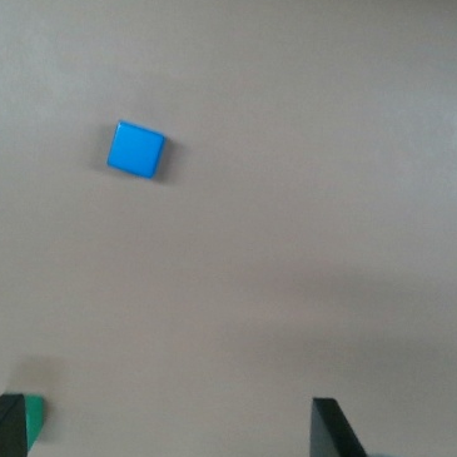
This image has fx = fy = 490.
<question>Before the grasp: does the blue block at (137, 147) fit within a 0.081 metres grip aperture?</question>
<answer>yes</answer>
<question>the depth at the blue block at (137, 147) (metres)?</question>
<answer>0.496 metres from the camera.</answer>
